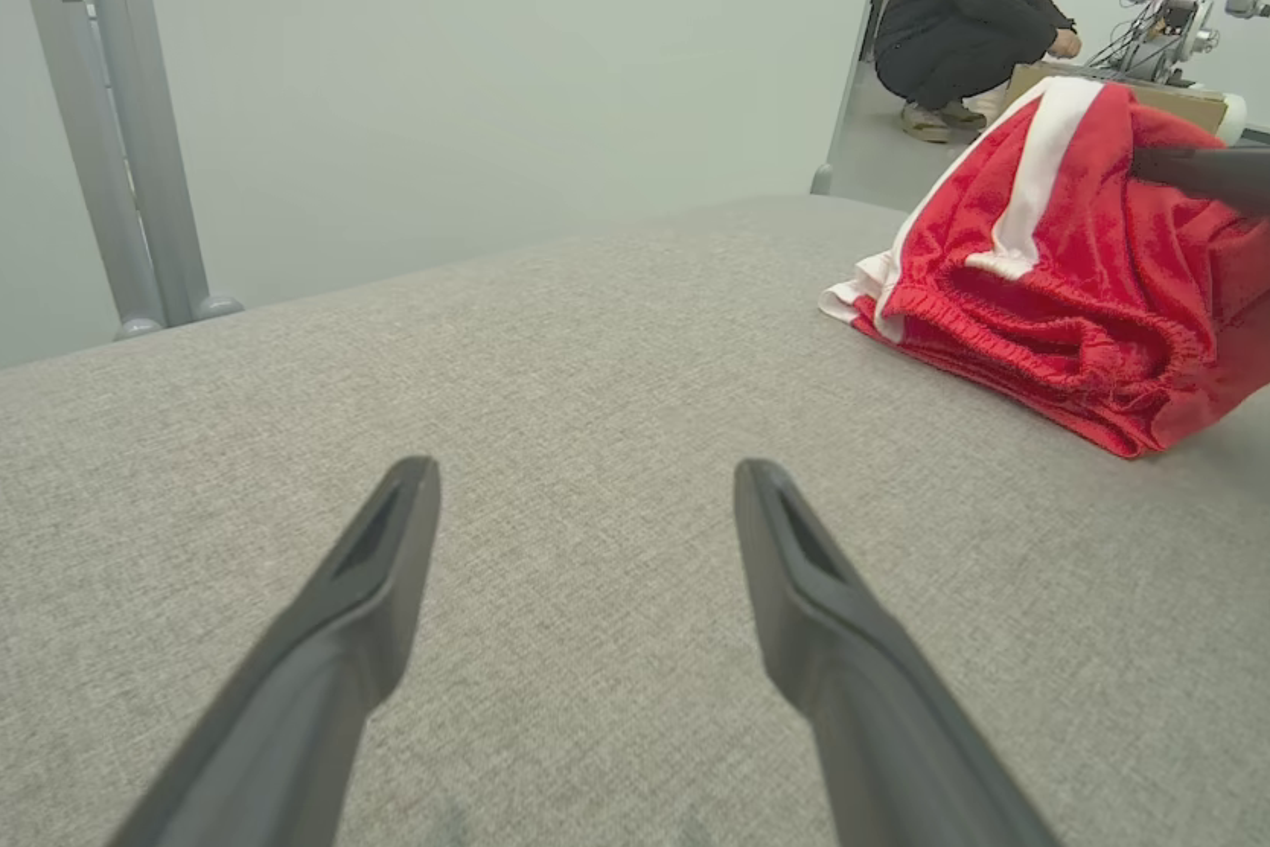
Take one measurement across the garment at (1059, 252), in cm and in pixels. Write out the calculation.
Real size ~ 14.9 cm
Opposite edges: (954, 161), (1235, 405)
Size in pixels = sqrt((1235 - 954)**2 + (405 - 161)**2) = 372 px
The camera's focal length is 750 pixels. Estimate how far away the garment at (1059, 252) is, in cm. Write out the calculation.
Depth = focal length * real size / size in pixels = 750 * 14.9 / 372 = 30.0 cm
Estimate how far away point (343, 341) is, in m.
0.310
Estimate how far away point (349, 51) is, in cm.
61.1
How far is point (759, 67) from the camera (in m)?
0.989
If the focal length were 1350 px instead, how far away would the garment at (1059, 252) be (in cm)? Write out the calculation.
Depth = focal length * real size / size in pixels = 1350 * 14.9 / 372 = 54.1 cm
